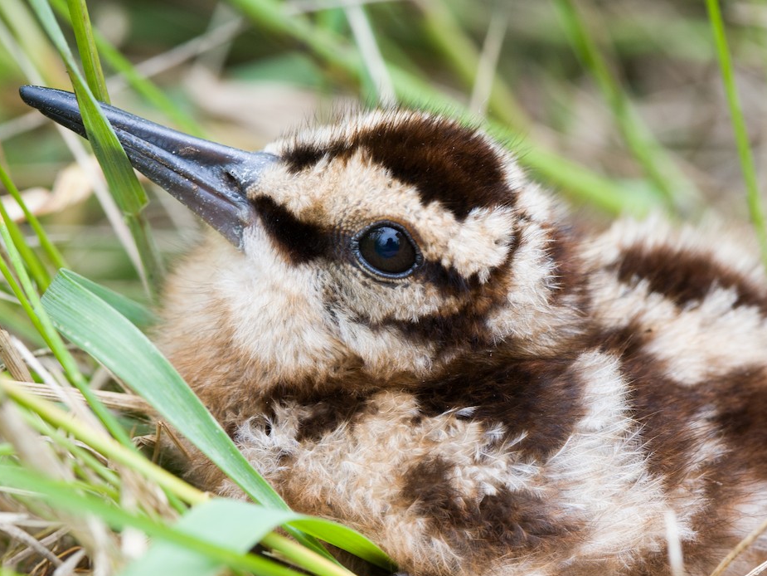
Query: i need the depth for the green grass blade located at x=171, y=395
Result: I'd estimate 124mm.
